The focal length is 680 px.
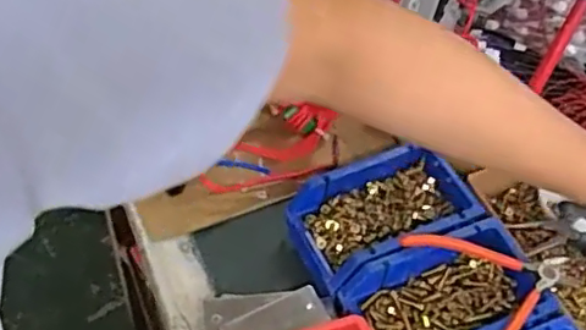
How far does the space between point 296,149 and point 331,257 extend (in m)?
0.138

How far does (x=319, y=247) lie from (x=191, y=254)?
127mm

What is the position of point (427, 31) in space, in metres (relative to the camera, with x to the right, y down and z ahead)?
(0.076, -0.075, 0.382)

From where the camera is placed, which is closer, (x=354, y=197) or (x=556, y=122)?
(x=556, y=122)

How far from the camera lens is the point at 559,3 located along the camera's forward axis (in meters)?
0.826

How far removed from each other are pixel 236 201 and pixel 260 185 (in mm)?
30

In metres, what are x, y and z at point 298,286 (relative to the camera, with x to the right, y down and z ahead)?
(0.006, 0.112, 0.628)

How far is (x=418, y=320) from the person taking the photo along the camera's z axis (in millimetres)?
587

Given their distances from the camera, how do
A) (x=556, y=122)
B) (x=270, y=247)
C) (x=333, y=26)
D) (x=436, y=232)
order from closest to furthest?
(x=333, y=26) < (x=556, y=122) < (x=436, y=232) < (x=270, y=247)

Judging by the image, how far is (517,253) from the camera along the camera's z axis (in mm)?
602

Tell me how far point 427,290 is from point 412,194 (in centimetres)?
10.1

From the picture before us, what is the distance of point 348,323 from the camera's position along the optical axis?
0.572m

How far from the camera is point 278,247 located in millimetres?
667

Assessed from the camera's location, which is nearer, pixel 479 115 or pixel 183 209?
pixel 479 115

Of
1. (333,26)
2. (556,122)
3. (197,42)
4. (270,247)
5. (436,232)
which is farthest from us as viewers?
(270,247)

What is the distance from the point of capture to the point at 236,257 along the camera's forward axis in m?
0.663

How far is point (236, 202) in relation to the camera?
704 mm

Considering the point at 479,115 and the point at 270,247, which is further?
the point at 270,247

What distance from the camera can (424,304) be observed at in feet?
1.968

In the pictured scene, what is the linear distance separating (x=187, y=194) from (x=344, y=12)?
0.382m

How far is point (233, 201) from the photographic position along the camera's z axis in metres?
0.704

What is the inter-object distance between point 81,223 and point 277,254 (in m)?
0.960

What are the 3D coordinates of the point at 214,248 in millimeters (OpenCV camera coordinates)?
(-77, 82, 671)
